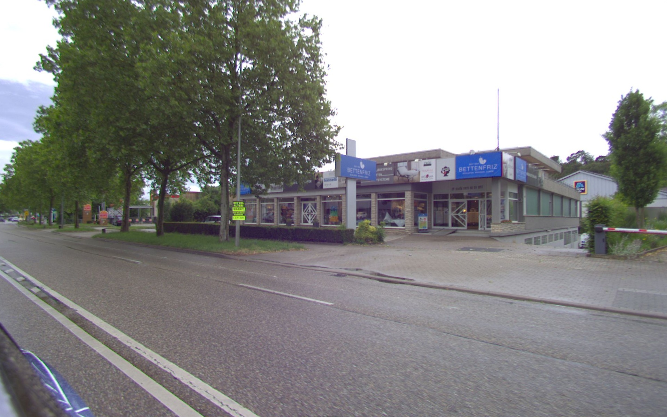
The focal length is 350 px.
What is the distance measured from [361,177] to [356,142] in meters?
1.97

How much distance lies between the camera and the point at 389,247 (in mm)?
17079

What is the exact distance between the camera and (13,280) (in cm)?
846

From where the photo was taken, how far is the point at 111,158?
15.7 m

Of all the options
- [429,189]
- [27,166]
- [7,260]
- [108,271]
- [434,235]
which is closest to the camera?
[108,271]

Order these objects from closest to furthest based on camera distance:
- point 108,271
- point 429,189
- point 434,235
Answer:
point 108,271
point 434,235
point 429,189

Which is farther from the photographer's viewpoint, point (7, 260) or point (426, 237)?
point (426, 237)

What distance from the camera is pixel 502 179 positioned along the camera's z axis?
2182cm

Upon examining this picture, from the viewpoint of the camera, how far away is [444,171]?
75.6ft

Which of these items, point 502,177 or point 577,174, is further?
point 577,174

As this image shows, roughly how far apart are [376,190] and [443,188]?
5220mm

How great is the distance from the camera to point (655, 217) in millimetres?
21917

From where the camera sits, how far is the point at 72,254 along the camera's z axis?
15.5 m

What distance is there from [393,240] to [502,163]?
7.91 metres

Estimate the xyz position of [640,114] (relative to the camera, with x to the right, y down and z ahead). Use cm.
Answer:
(1329, -385, 1474)

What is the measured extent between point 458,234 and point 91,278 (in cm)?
2189

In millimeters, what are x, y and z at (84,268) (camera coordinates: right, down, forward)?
(-7540, 1828, 10703)

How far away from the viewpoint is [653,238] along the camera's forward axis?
13.3 m

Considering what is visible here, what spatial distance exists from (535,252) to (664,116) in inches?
475

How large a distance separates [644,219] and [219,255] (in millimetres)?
21630

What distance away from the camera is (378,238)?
19.0 metres

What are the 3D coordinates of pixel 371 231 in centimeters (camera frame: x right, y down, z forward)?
(242, 128, 1923)

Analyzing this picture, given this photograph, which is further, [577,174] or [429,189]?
[577,174]
